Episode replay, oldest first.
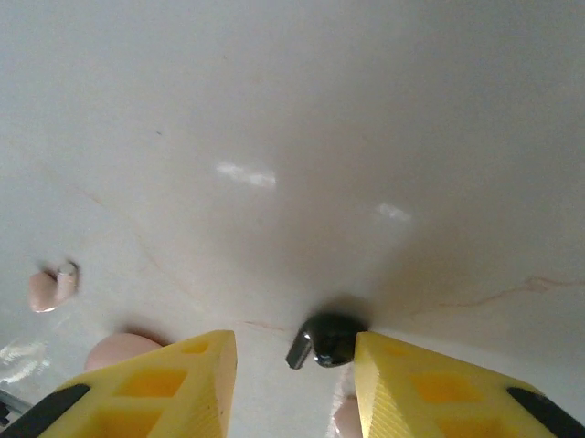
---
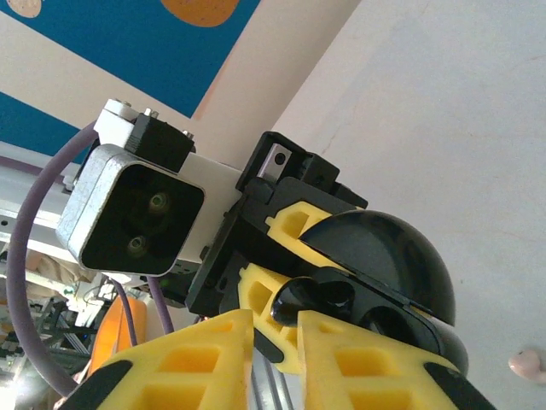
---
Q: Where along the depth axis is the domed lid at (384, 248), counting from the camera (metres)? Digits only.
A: 0.077
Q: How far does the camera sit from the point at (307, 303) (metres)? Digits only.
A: 0.097
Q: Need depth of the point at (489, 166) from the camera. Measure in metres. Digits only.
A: 0.267
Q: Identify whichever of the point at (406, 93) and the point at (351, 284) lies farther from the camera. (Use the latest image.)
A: point at (406, 93)
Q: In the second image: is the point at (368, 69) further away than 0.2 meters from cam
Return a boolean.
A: true
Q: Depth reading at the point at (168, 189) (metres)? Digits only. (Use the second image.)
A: 0.126
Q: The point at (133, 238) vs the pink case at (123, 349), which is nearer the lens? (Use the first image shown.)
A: point at (133, 238)
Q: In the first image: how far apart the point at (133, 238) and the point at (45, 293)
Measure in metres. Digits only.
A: 0.065
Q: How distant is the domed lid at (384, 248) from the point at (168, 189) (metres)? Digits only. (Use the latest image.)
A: 0.083
